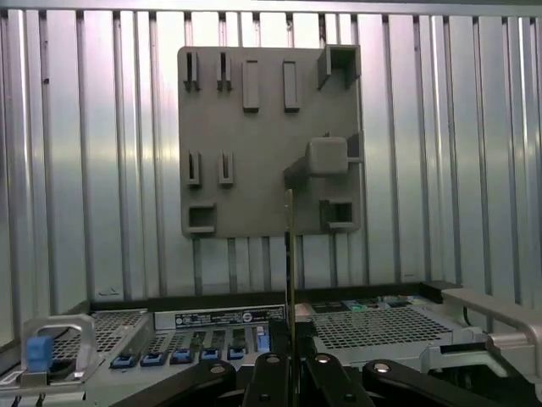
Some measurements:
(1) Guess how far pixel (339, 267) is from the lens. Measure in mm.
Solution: 394 millimeters or so.
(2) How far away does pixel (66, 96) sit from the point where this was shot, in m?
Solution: Maybe 0.367 meters.
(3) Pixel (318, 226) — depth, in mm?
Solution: 387 millimeters or so.
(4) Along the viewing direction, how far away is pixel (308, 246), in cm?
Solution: Somewhere near 39.1 centimeters.
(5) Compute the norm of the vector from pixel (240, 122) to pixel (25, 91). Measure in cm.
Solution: They're about 23.8 centimeters apart.
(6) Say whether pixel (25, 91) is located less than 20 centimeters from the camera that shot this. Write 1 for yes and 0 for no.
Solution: 0
